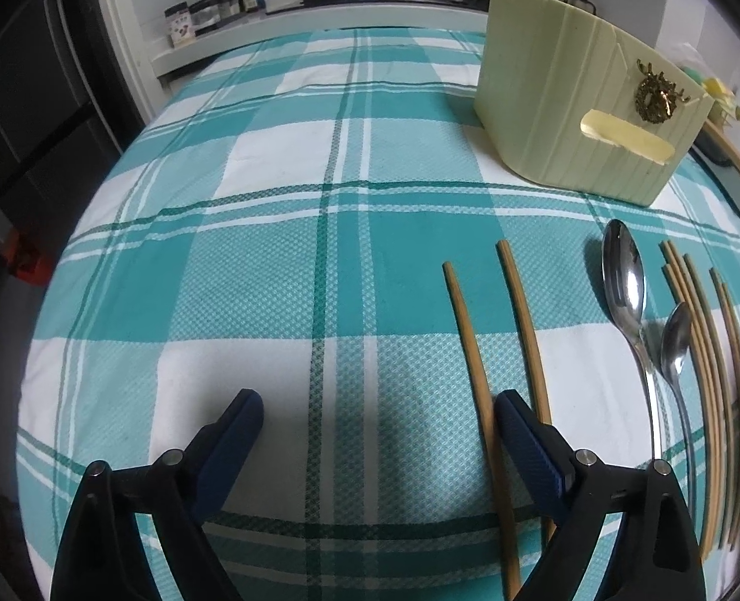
So how far away from us is the surface at 367,458 in this picture, in m?
Answer: 0.10
how far between the surface at 432,477 and the checked tablecloth located at 280,230
In m, please.
Answer: 0.14
How far would I have to move to get from the surface at 336,249 to the pale green holder located at 577,116 in a straight line, in m?
Answer: 0.16
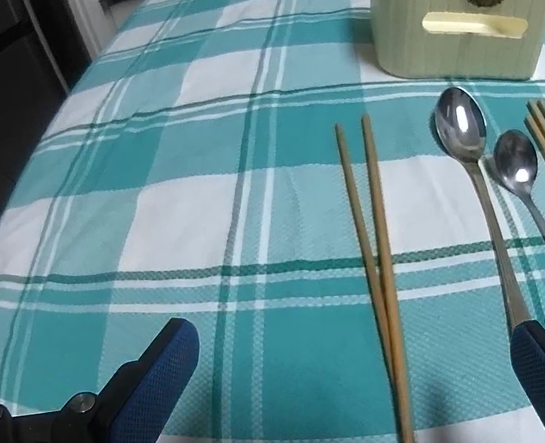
So how far away from us is the small spoon located at 527,203 in this picture, in m?
Answer: 0.20
how far between the large spoon located at 461,126 and the small spoon located at 527,203
In m, please.
Answer: 0.07
How far would I have to move to get from the cream utensil holder located at 461,6 to the teal checked tablecloth located at 186,154 in a straight line, in m?
Answer: 0.25
